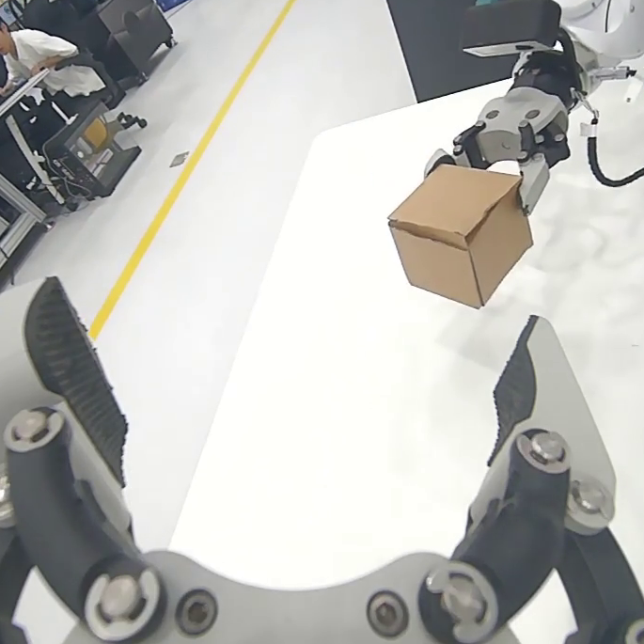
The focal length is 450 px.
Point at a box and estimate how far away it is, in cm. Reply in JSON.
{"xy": [460, 231], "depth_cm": 34.0}
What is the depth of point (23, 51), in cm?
278.7
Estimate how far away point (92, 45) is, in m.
3.806
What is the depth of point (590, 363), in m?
0.416
